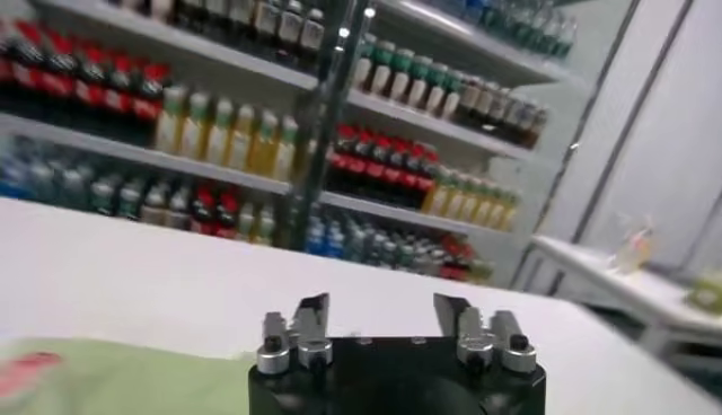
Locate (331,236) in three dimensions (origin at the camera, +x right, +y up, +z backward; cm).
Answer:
(-11.4, -8.6, -141.8)

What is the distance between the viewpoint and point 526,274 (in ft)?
4.853

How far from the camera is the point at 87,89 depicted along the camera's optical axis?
1.043 m

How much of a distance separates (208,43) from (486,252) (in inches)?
63.34

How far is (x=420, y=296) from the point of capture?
0.596 m

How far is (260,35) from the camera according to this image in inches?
45.56

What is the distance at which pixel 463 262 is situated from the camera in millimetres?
1578

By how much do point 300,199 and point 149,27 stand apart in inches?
25.28

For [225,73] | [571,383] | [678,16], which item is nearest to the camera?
[571,383]

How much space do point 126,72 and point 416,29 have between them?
99.3 cm

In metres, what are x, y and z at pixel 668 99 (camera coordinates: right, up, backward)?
(2.071, 0.766, -2.483)

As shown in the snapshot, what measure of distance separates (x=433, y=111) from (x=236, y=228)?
84.1cm

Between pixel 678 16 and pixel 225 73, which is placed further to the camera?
pixel 678 16

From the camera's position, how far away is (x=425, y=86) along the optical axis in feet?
4.446

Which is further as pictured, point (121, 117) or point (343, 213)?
point (343, 213)

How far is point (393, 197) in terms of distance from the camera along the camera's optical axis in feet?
4.711

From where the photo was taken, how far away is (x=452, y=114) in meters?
1.429

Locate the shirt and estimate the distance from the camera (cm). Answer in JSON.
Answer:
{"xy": [103, 378], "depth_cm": 26.5}
